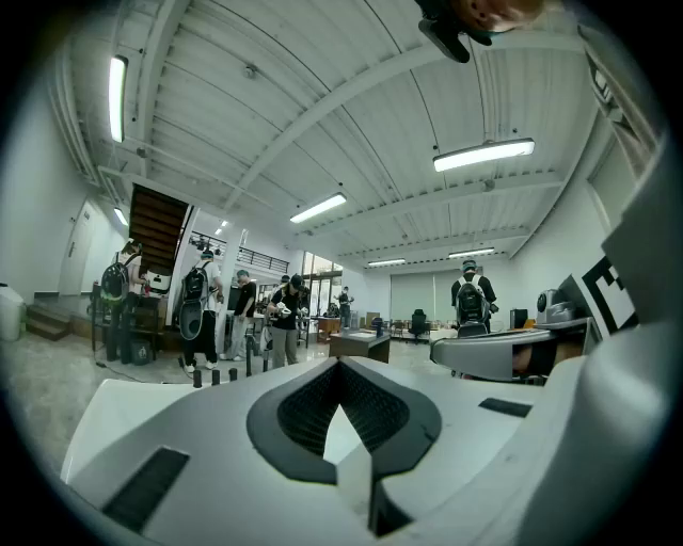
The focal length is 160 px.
closer one (the spot at pixel <331, 320>, the spot at pixel <284, 157>)	The spot at pixel <284, 157>
nearer item, the spot at pixel <231, 149> vs the spot at pixel <481, 215>	The spot at pixel <231, 149>
the spot at pixel <243, 177> z distance from camera	1.93 meters
real distance the spot at pixel <253, 293> to the spot at pixel <481, 215>	4.40 meters
the spot at pixel <261, 220> z-depth	3.30 meters
depth at the spot at pixel <253, 293>	2.47 meters
